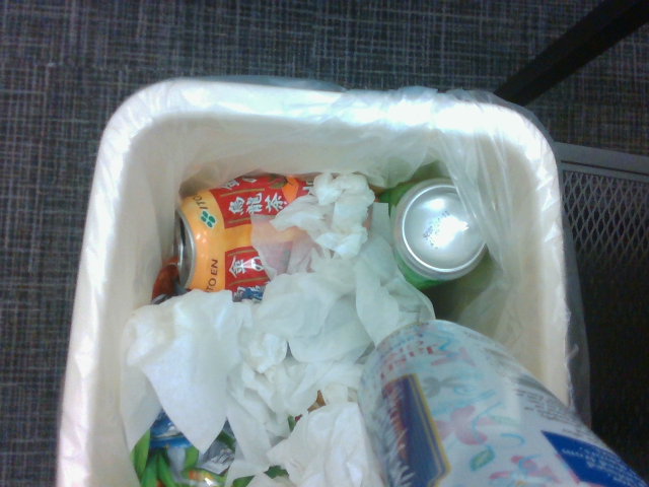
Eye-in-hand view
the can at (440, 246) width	41 millimetres.
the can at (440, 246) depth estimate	320 millimetres.
